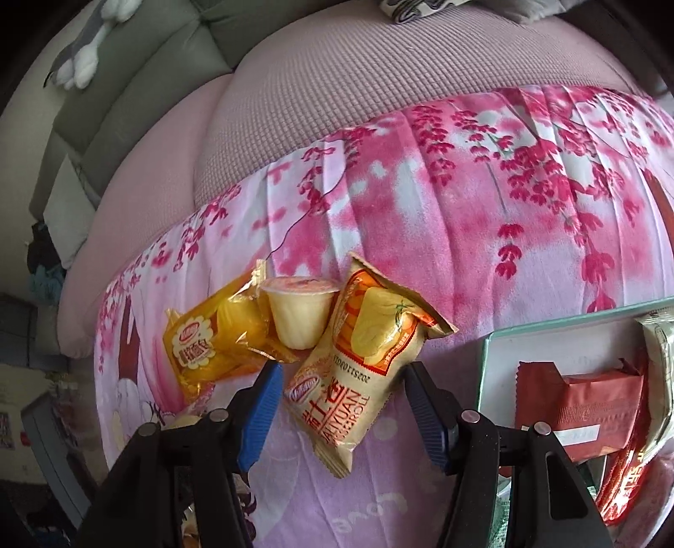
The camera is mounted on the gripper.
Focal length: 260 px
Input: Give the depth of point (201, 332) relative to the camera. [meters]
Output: 0.138 meters
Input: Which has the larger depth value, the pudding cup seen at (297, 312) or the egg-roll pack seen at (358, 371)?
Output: the pudding cup
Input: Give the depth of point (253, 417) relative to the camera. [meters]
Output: 0.076 meters
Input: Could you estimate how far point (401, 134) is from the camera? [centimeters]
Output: 16.2 centimeters
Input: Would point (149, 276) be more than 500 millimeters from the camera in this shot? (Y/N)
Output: N
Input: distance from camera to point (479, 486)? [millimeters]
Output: 42 millimeters
